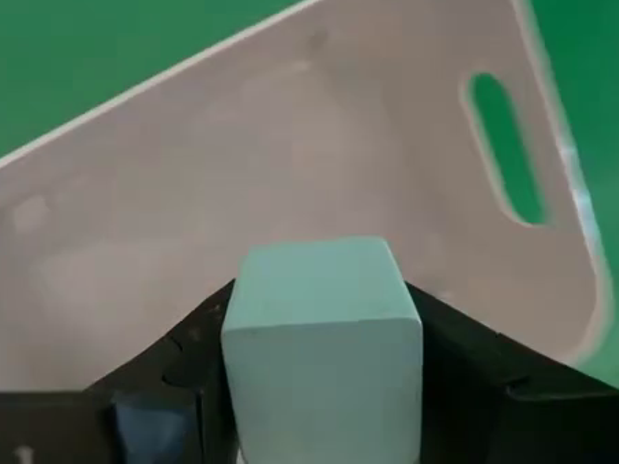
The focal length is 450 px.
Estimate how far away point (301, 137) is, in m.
0.198
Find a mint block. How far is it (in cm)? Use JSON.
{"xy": [321, 339], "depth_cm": 7.1}
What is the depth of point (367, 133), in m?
0.206
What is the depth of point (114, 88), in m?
0.175
